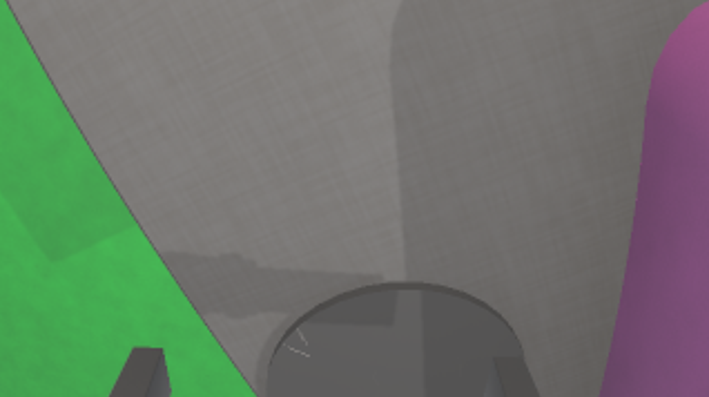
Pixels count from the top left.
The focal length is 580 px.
[request] Is the separation between the coaster located at 389,378 and the tool tip below 8 centimetres?
[a] Yes [b] No
[reply] [a] Yes
[request] From the camera's perspective on the wrist, up or down to point at the point at 297,212?
[a] up [b] down
[reply] [a] up
[request] distance camera the point at 297,212
[a] 23.7 centimetres [b] 15.6 centimetres
[reply] [b] 15.6 centimetres
[request] State the lateral offset of the point at 297,212 with respect to the gripper tips.
[reply] Left by 0.9 centimetres
